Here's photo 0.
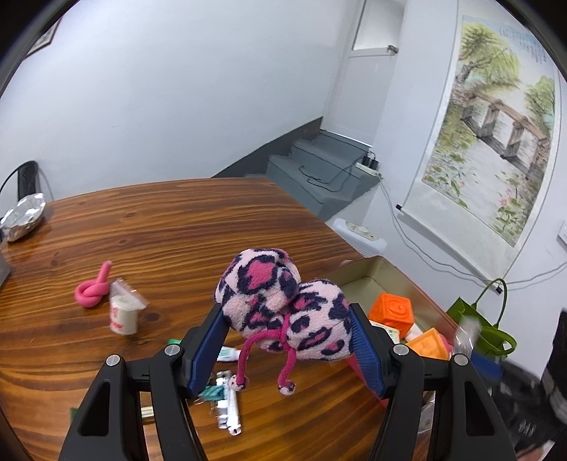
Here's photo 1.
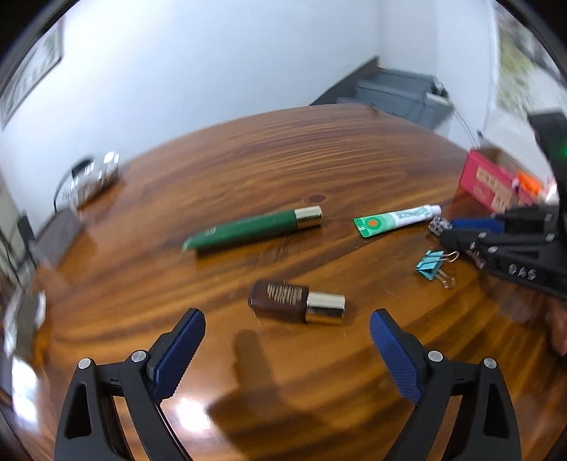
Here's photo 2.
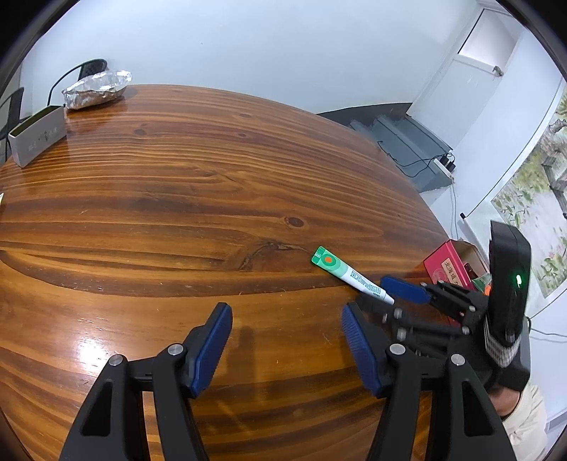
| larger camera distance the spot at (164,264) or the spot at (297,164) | the spot at (297,164) |
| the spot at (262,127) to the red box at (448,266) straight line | 0.405 metres |
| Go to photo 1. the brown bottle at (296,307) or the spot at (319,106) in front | the brown bottle at (296,307) |
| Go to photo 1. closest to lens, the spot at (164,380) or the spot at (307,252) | the spot at (164,380) |
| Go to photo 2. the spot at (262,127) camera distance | 0.376 metres |
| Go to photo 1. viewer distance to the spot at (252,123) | 0.485 metres |
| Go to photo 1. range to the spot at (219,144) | 0.400 metres |
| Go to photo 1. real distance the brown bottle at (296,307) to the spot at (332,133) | 0.374 metres |
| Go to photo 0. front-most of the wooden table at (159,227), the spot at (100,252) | the spot at (100,252) |
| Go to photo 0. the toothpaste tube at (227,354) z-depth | 0.225 metres |
